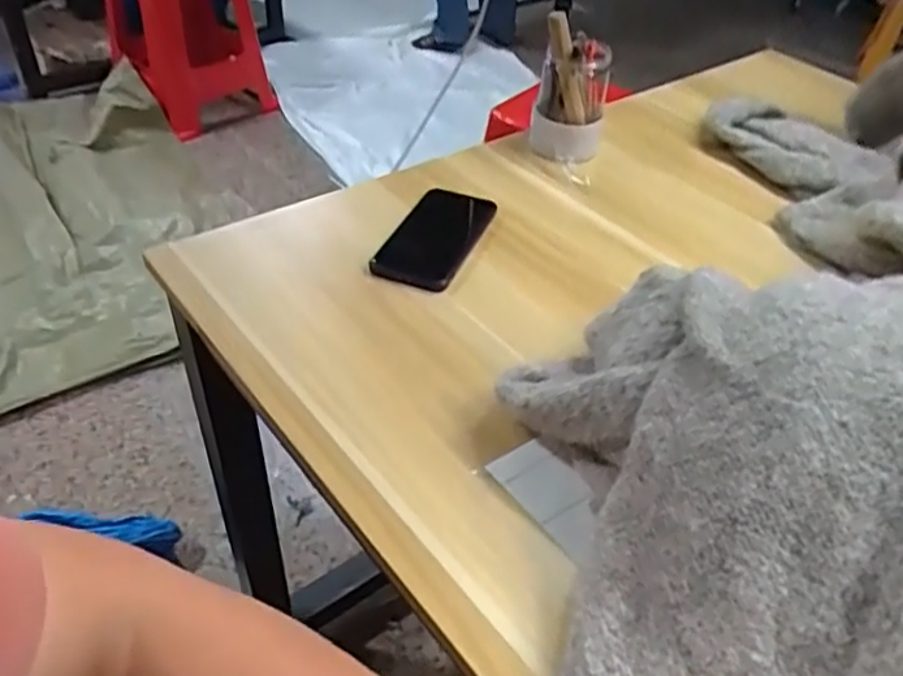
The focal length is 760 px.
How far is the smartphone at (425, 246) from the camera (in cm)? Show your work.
Edge pixels: (370, 271), (496, 205)
Actual span across the line of sight ≈ 14.0 cm
Span in pixels = √((496 − 370)² + (271 − 205)²) = 142 px
Distance = focal length × actual span ÷ span in pixels = 760 × 14.0 ÷ 142 = 74.9 cm
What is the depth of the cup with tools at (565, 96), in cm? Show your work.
Edge pixels: (564, 10), (539, 155)
Actual span across the line of sight ≈ 16.5 cm
Span in pixels = √((564 − 539)² + (155 − 10)²) = 147 px
Distance = focal length × actual span ÷ span in pixels = 760 × 16.5 ÷ 147 = 85.3 cm
